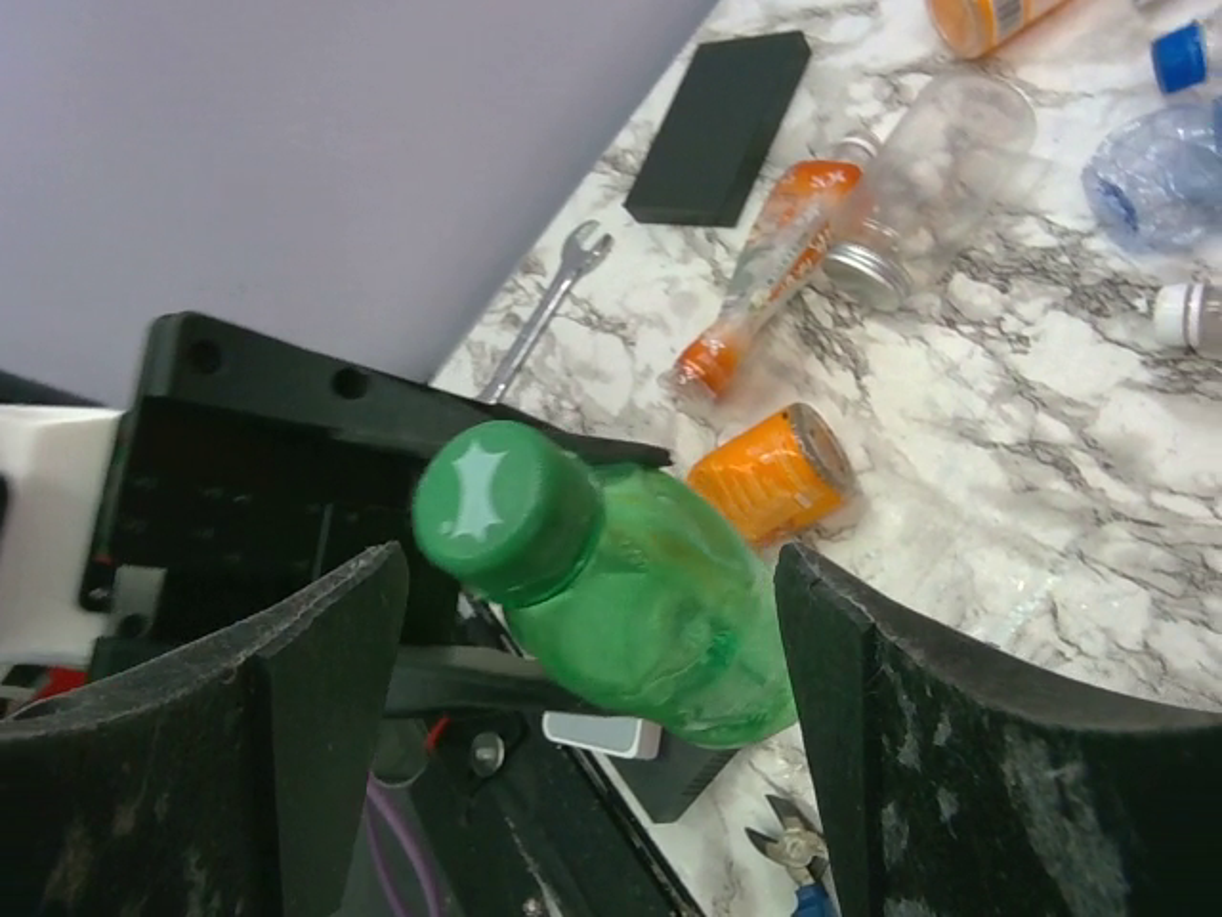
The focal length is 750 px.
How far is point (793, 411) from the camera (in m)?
0.417
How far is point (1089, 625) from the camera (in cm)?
35.0
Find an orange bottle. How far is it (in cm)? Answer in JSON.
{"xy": [787, 239], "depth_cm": 46.8}
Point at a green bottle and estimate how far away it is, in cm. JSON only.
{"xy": [625, 583], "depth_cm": 14.8}
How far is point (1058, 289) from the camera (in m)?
0.412
